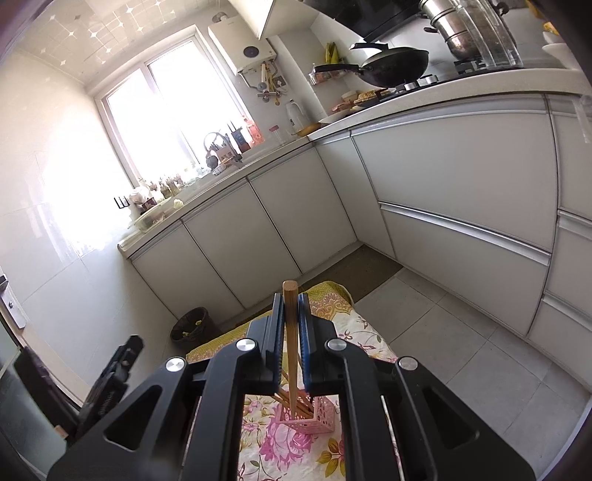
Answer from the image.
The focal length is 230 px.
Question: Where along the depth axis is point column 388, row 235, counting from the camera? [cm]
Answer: 99 centimetres

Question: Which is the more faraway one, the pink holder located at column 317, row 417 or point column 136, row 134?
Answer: point column 136, row 134

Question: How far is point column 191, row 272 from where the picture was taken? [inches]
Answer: 46 inches

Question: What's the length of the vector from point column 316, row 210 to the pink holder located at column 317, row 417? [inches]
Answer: 43 inches

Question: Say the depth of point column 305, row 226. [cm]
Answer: 128 centimetres

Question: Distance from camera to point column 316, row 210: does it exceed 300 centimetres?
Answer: no

